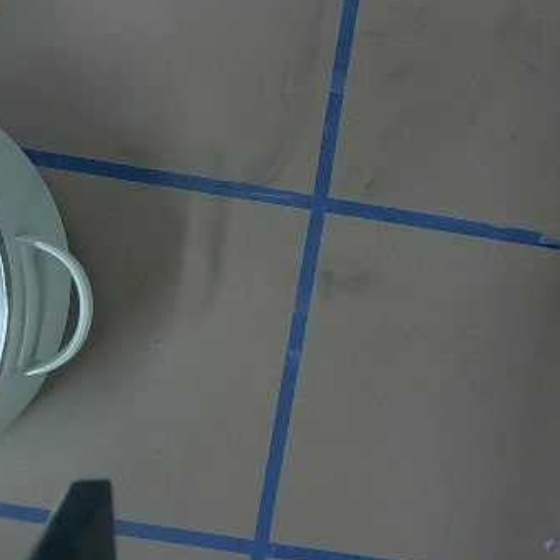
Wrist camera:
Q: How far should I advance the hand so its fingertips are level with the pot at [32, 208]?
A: Estimated 0.284m.
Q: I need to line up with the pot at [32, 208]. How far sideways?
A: Roughly 0.157m to the left.
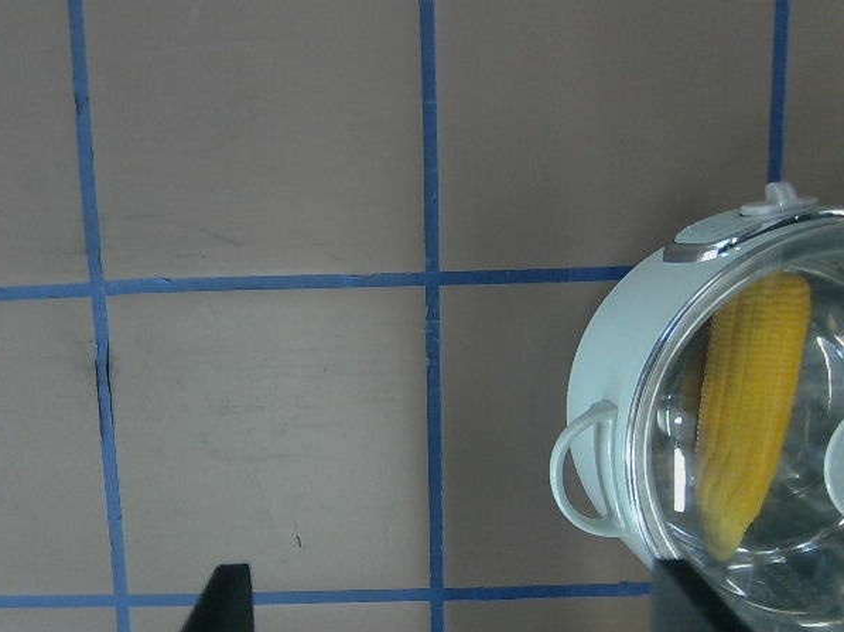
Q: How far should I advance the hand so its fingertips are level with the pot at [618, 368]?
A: Estimated 0.211m.
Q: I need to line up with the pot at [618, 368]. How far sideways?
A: Roughly 0.113m to the right.
